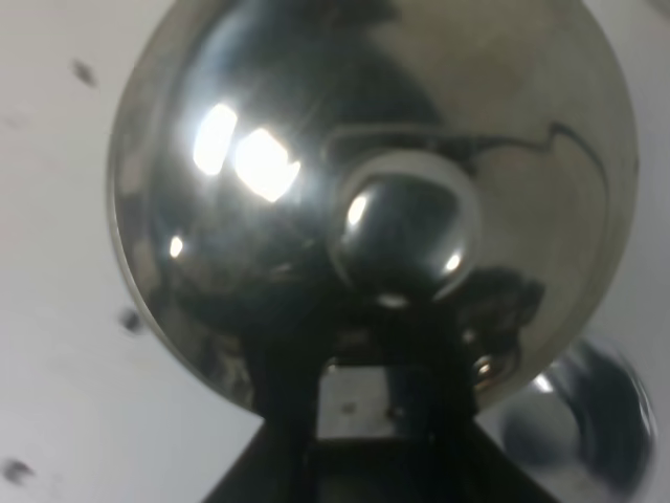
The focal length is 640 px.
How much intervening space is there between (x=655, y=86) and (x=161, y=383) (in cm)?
26.2

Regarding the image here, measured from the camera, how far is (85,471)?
254 millimetres

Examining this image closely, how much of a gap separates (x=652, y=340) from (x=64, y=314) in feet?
0.827

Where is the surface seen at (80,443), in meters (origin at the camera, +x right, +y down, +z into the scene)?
(-0.102, 0.075, 0.254)

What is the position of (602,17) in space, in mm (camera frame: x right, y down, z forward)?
(126, -112, 307)

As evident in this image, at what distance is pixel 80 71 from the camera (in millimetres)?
268

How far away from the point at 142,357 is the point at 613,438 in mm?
203

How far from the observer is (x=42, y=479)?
25.1 centimetres

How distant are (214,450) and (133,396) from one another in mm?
39

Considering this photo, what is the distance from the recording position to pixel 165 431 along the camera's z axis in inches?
10.16

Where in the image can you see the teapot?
[315,137]

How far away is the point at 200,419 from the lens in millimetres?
260

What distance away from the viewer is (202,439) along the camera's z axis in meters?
0.260

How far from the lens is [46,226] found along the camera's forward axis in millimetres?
260

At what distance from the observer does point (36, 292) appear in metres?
0.257
